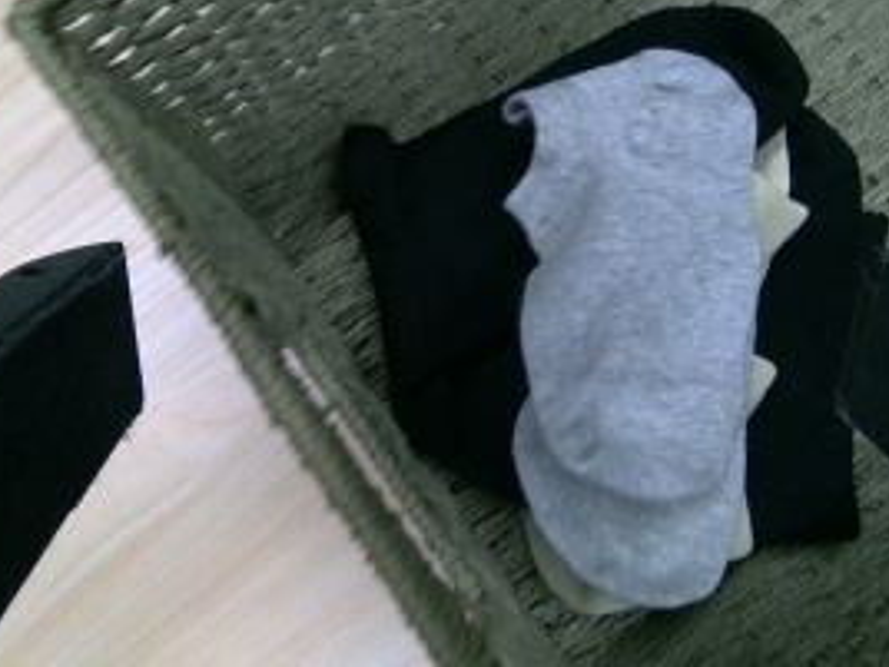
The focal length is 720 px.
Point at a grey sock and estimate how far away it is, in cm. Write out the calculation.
Location: (628, 207)
Edges: (629, 61), (643, 602)
Span in the image = √((643 - 629)² + (602 - 61)²) = 541 px
True span ≈ 15.6 cm
Depth = focal length · true span / span in the image = 720 · 15.6 / 541 = 20.8 cm
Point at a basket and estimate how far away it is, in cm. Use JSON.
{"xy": [303, 1], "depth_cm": 21.9}
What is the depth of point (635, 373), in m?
0.199
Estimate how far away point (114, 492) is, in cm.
25.9
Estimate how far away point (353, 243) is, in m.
0.260
